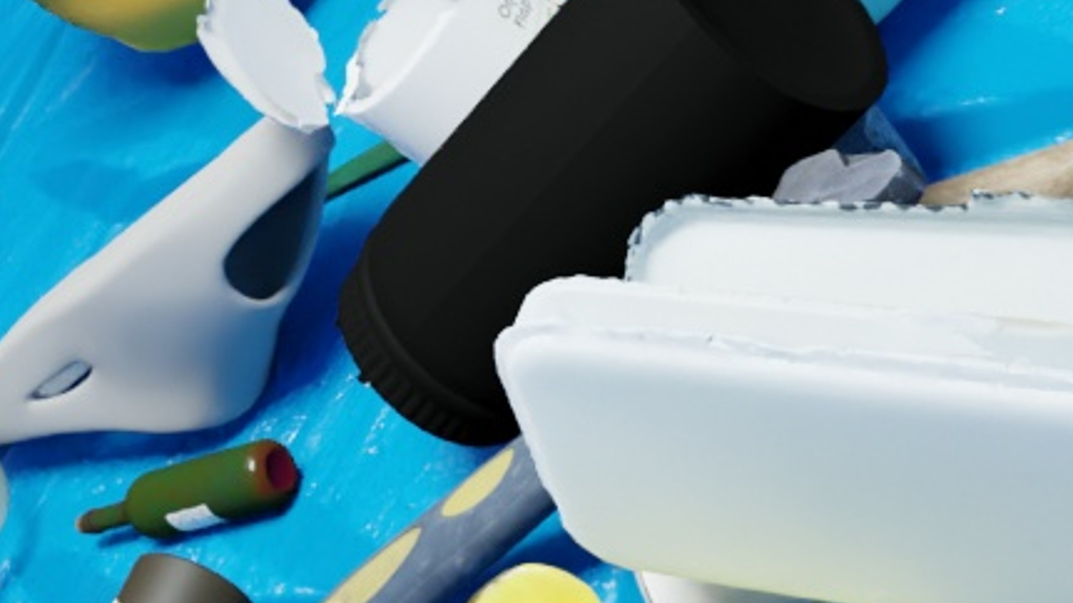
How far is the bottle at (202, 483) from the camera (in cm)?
83.4
